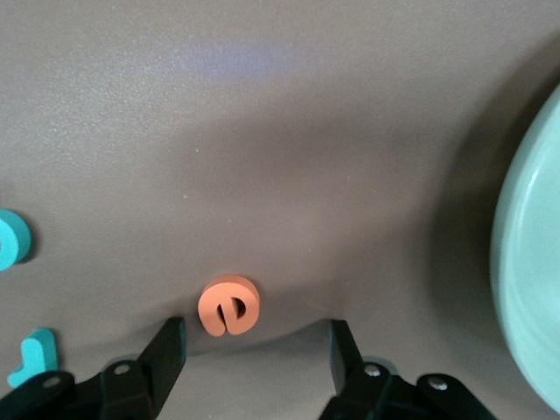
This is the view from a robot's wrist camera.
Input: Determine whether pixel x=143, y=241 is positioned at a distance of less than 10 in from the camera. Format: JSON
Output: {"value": true}
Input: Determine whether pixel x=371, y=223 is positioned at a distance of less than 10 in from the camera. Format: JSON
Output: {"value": true}
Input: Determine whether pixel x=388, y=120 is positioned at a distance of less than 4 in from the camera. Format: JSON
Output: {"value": false}
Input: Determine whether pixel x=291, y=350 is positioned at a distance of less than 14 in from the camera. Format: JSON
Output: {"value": true}
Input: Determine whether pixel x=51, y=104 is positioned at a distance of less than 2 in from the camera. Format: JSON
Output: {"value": false}
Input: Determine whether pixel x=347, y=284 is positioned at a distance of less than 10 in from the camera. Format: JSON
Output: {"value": true}
